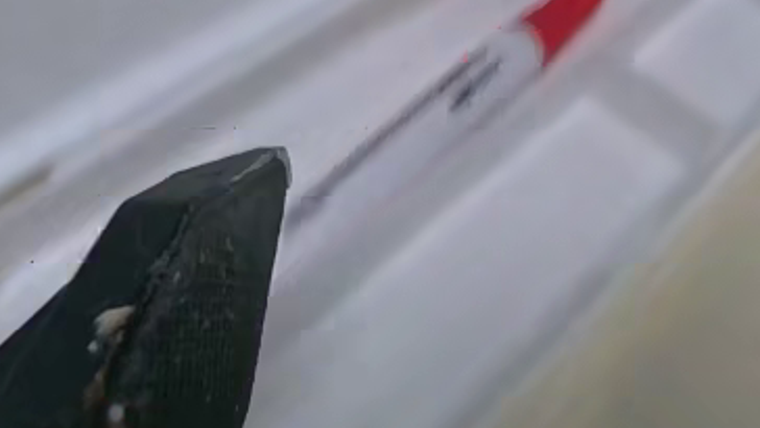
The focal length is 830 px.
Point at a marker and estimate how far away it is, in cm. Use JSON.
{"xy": [512, 59], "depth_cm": 20.8}
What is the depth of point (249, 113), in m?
0.188
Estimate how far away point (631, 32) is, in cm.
21.9
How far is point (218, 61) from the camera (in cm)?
18.4
